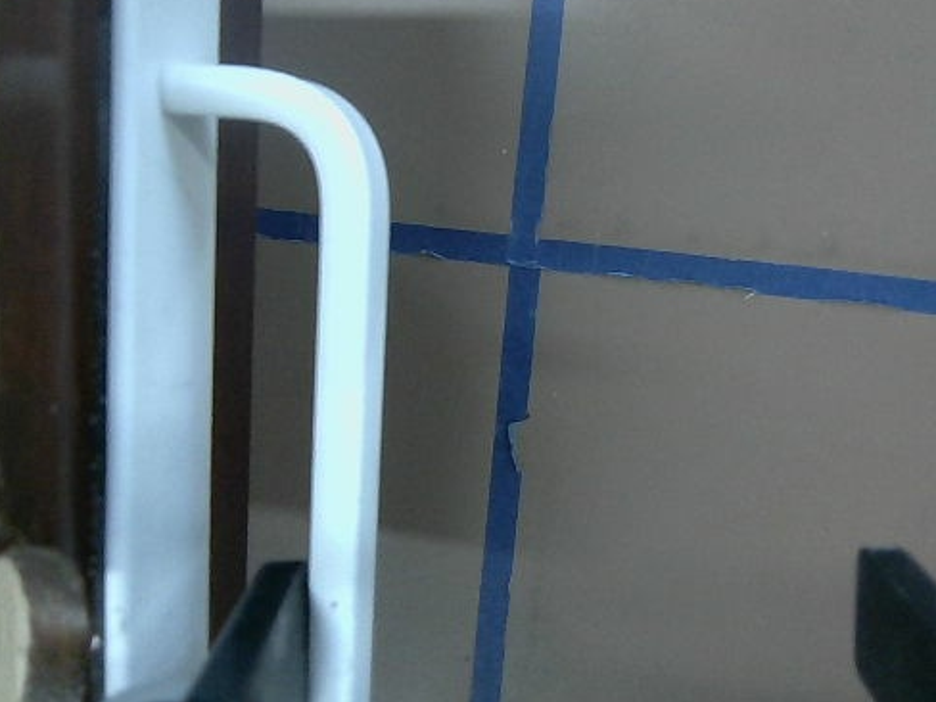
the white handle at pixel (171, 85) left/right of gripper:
Left.
